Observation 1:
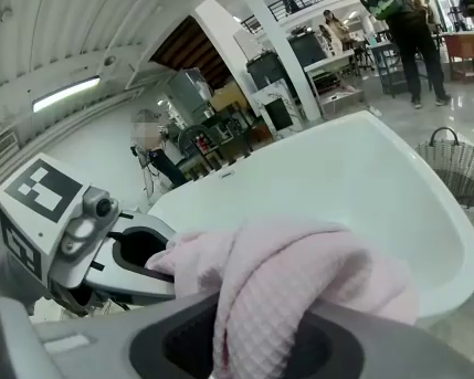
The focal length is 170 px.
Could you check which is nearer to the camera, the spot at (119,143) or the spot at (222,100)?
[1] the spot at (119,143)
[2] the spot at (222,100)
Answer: [2]
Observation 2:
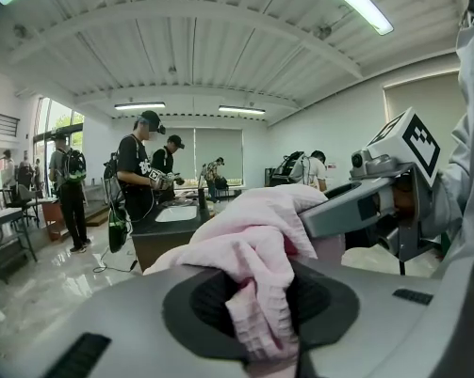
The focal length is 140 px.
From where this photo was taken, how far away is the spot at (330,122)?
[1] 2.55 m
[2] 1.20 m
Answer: [1]
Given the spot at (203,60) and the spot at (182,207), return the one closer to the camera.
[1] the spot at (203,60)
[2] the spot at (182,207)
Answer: [2]
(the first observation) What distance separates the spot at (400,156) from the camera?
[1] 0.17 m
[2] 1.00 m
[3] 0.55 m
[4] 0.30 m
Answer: [4]
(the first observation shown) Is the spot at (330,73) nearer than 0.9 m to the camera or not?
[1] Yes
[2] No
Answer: [2]
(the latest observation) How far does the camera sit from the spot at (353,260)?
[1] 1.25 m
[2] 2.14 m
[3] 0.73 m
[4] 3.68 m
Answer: [1]
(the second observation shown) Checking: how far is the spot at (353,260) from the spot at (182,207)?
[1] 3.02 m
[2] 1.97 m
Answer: [2]
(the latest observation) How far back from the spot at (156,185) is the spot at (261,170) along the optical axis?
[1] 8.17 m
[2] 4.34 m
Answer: [2]
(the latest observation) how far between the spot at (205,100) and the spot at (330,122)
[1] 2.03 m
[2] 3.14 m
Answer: [2]
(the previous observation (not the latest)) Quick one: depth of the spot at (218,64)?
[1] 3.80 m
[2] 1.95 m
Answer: [1]
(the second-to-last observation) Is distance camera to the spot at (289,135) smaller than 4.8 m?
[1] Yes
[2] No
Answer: [1]
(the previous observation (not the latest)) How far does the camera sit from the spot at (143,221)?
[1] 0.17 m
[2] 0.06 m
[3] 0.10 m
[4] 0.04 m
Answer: [1]
